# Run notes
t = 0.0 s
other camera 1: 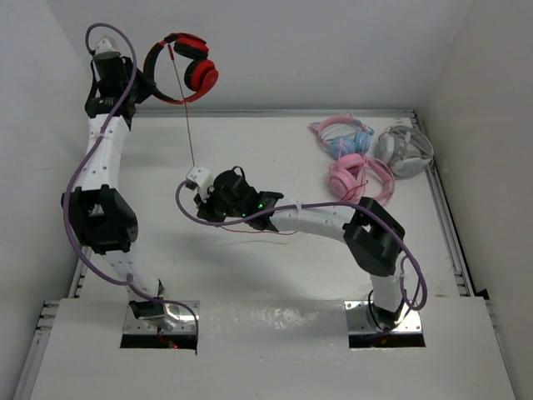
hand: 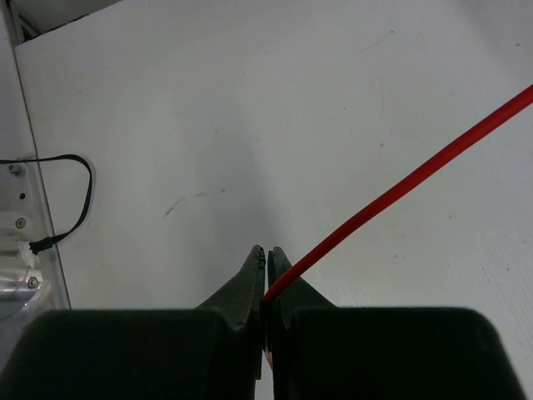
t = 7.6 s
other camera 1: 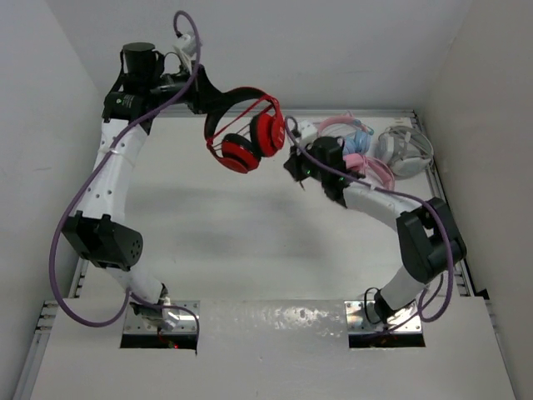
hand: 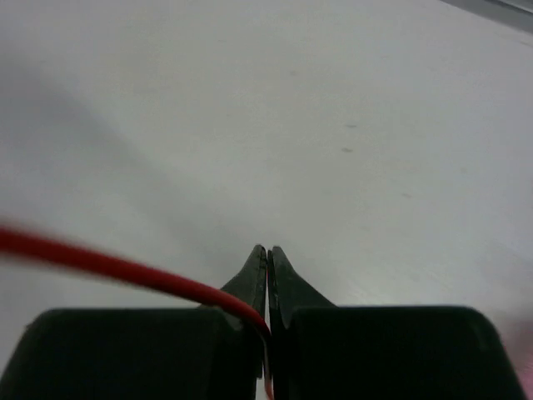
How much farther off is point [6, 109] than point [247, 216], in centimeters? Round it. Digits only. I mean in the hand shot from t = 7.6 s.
8

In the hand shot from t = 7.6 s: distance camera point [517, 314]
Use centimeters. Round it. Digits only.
25

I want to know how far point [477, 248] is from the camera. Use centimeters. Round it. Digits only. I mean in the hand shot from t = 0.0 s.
27

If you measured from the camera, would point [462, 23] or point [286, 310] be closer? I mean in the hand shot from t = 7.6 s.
point [286, 310]

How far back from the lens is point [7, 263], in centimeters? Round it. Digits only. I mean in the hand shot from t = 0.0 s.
28

